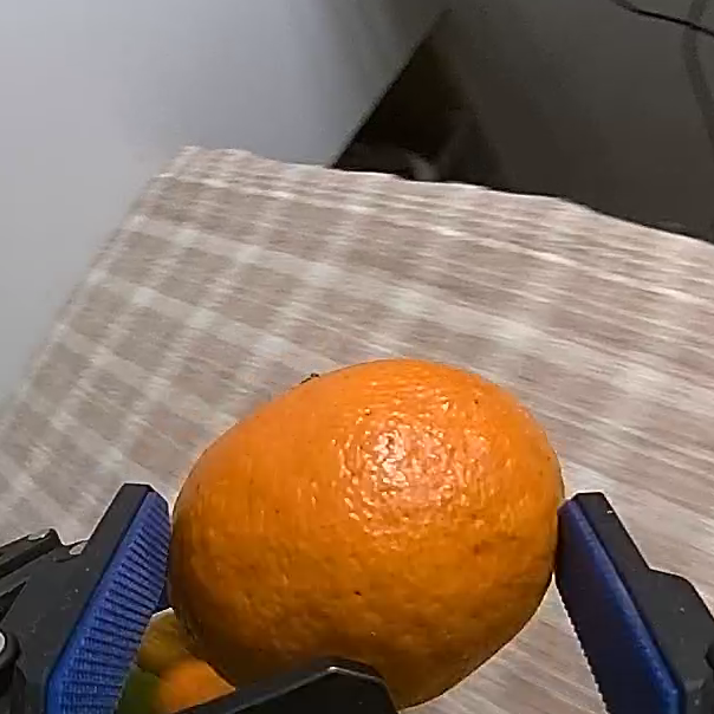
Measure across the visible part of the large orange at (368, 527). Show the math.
Real size ~ 6.0 cm
Edges: (178, 501), (554, 553)
Size in the image = sqrt((554 - 178)**2 + (553 - 501)**2) = 380 px
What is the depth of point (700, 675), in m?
0.068
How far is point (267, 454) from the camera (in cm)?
10.8
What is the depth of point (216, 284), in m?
0.341
